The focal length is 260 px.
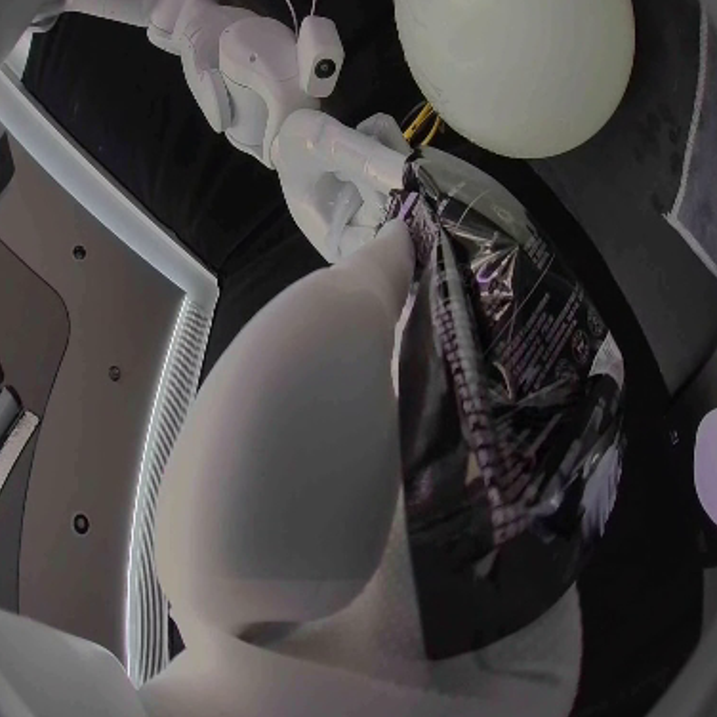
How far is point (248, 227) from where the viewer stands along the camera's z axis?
1357mm

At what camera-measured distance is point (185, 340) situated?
1326 mm

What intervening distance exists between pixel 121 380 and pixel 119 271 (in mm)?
478

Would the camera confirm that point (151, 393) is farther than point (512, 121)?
Yes

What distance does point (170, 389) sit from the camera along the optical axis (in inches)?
47.12

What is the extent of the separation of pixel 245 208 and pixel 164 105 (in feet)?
2.057

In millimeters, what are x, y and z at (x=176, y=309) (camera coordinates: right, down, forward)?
(-1085, -212, 1298)

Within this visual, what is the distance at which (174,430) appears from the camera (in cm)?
116.9

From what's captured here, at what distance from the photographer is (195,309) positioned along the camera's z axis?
1.407 m

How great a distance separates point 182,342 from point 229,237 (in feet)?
1.931

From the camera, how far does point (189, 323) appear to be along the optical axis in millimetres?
1361

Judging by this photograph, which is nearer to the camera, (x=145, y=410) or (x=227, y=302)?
(x=145, y=410)

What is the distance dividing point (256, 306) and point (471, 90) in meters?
1.255

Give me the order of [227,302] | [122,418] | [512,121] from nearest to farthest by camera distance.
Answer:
[512,121]
[122,418]
[227,302]

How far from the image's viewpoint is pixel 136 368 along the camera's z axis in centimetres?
105.2

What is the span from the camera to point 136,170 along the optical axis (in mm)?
947

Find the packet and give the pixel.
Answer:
[502,382]

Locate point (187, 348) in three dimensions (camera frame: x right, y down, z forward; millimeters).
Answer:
(-1005, -31, 1327)
